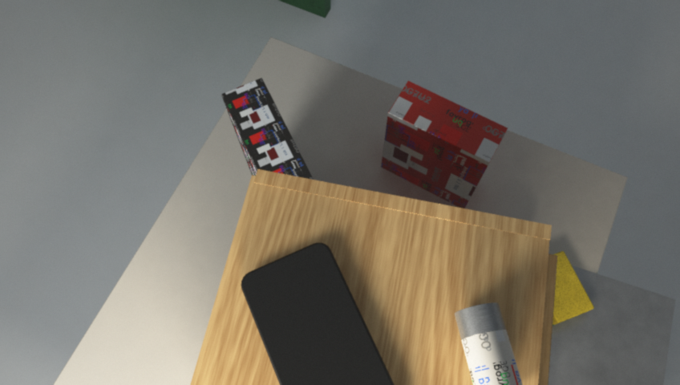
The box at pixel x=439, y=143 is how far from the camera? Answer in a sentence. The box at pixel x=439, y=143 appears at a camera distance of 860 mm.
The spot at x=257, y=41 is how far from the camera? Answer in a sentence. The spot at x=257, y=41 appears at a camera distance of 2046 mm.
The battery at pixel x=487, y=346 is how far from the camera? Answer in a sentence. The battery at pixel x=487, y=346 appears at a camera distance of 398 mm.
